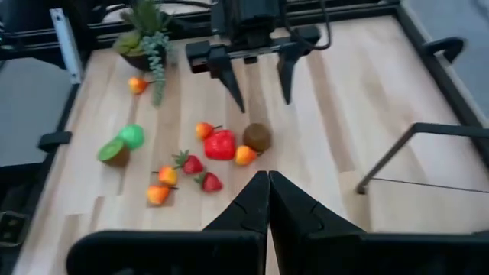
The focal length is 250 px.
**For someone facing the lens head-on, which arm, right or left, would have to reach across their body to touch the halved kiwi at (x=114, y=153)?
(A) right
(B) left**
B

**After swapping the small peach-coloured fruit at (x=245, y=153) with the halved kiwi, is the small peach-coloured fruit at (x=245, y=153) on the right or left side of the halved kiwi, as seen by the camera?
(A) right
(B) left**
B

